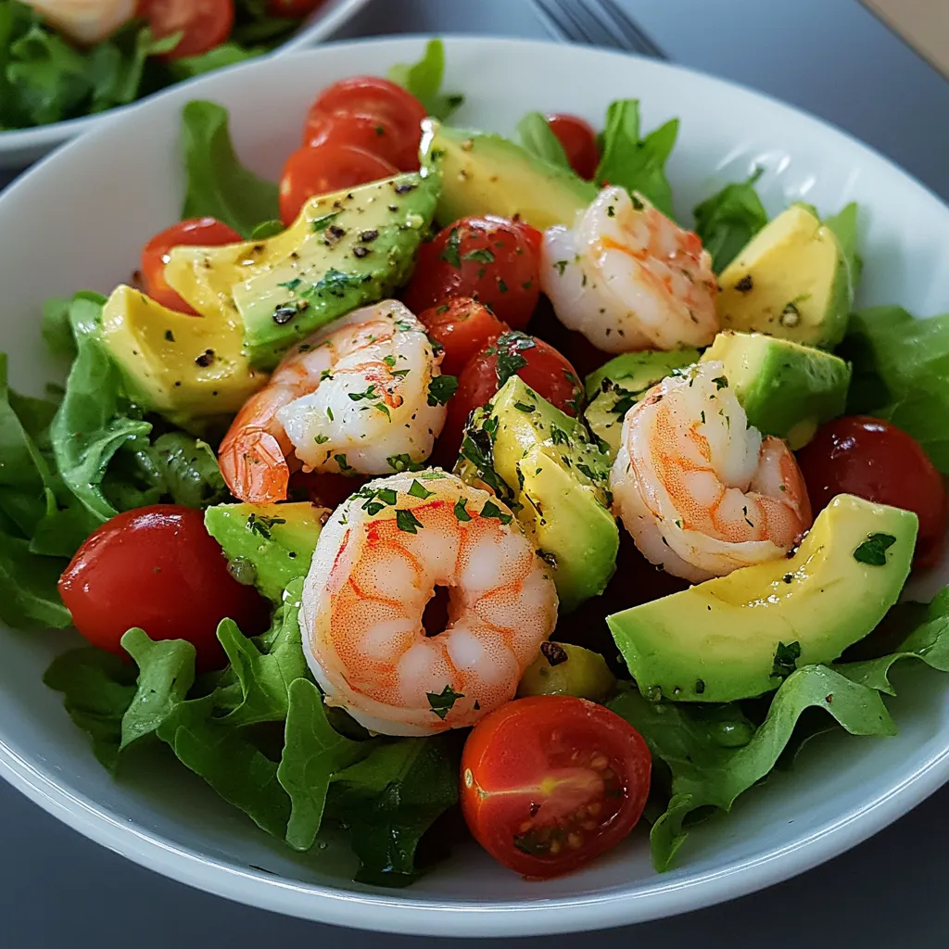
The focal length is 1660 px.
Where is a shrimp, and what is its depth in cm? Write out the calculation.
Pixel: (398, 590)
Edges: (389, 733), (456, 476)
Span in the image = √((456 − 389)² + (733 − 476)²) = 266 px
Real span ≈ 4.2 cm
Depth = focal length × real span ÷ span in the image = 1660 × 4.2 ÷ 266 = 26.2 cm
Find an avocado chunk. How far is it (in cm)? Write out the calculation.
Pixel: (772, 608)
Edges: (635, 676), (914, 540)
Span in the image = √((914 − 635)² + (676 − 540)²) = 310 px
Real span ≈ 5.2 cm
Depth = focal length × real span ÷ span in the image = 1660 × 5.2 ÷ 310 = 27.8 cm
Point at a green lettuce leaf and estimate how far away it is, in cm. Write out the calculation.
Pixel: (311, 760)
Edges: (306, 849), (315, 686)
Span in the image = √((315 − 306)² + (849 − 686)²) = 163 px
Real span ≈ 2.6 cm
Depth = focal length × real span ÷ span in the image = 1660 × 2.6 ÷ 163 = 26.5 cm
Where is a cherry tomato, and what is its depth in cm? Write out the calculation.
Pixel: (158, 584)
Edges: (70, 564), (268, 610)
Span in the image = √((268 − 70)² + (610 − 564)²) = 203 px
Real span ≈ 3.6 cm
Depth = focal length × real span ÷ span in the image = 1660 × 3.6 ÷ 203 = 29.4 cm
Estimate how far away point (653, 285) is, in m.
0.312
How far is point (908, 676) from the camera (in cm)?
28.4
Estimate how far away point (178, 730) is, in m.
0.270
